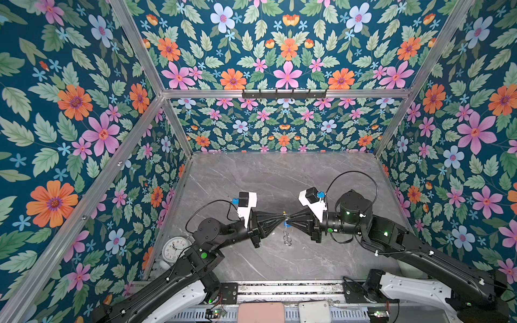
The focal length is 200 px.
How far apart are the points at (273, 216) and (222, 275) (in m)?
0.447
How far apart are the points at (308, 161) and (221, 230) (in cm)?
82.2
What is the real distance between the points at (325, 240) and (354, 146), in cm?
63.9
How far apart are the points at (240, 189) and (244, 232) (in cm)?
54.3
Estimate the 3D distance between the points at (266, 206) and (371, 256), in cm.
51.7
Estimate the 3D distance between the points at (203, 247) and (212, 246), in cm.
2.9
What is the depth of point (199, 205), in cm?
99.9
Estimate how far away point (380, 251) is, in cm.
46.0
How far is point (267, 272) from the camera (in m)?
0.810
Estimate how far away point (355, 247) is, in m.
0.870
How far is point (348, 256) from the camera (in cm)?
85.0
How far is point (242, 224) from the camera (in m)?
0.539
